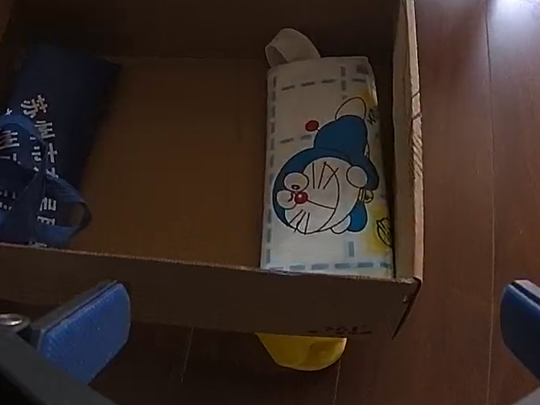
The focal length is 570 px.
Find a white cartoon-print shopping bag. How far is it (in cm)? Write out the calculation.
Position in the image: (328, 169)
Opposite edges: (266, 152), (383, 155)
Size in the image = sqrt((383 - 266)^2 + (155 - 152)^2) = 117 px
Physical size ≈ 8.4 cm
Depth = focal length * physical size / size in the image = 570 * 8.4 / 117 = 40.9 cm
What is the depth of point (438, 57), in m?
0.73
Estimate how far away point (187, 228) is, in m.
0.41
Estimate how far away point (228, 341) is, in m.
0.54
